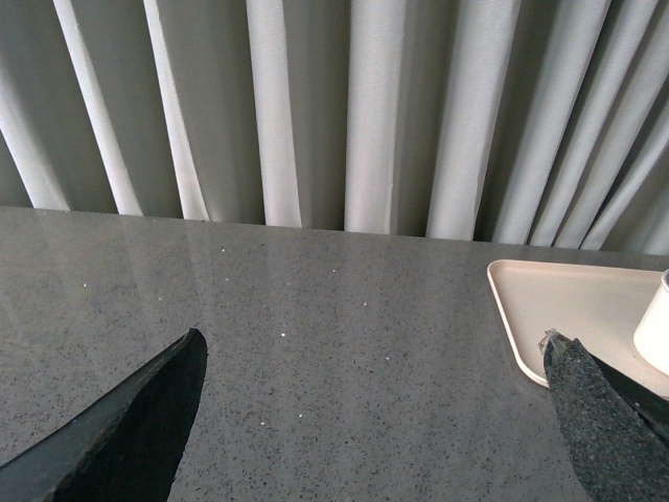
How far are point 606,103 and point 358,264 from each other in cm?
36.6

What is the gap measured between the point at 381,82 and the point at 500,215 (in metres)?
0.28

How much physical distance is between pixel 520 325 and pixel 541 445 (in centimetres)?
15.8

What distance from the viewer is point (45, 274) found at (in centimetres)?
55.6

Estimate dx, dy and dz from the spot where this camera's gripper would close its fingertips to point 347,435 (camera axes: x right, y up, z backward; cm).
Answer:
(0.3, -13.0, -25.1)

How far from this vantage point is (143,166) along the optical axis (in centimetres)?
66.4

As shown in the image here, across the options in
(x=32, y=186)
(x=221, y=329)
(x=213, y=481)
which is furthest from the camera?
(x=32, y=186)

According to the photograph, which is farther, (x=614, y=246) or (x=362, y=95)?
(x=614, y=246)

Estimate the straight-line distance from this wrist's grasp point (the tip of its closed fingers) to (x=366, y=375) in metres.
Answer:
0.32

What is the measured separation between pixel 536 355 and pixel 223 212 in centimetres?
50.3

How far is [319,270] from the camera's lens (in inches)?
22.53

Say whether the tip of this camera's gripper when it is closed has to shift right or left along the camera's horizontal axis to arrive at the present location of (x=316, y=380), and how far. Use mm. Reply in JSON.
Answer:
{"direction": "left", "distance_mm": 26}

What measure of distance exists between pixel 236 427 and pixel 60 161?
1.880 feet

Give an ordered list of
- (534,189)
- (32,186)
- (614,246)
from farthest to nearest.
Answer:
(32,186), (614,246), (534,189)

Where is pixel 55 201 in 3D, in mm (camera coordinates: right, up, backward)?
(-477, 96, -710)

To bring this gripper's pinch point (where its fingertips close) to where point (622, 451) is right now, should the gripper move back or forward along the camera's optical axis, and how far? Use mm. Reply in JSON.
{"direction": "back", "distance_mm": 28}

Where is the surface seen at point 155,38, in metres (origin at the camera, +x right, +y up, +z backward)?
(-0.220, 0.270, -0.510)

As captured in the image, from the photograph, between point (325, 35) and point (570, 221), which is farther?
point (570, 221)

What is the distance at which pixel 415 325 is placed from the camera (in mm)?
476

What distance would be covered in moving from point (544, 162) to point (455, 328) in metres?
0.27

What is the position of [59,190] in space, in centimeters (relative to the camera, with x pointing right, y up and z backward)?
(-46.3, 11.2, -69.7)

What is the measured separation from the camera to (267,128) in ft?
1.90

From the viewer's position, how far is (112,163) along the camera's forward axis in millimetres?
641

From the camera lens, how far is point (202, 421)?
1.184 ft

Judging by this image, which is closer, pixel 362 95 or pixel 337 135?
pixel 362 95

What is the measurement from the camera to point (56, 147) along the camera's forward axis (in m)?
0.67

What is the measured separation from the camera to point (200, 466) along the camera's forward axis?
1.072 ft
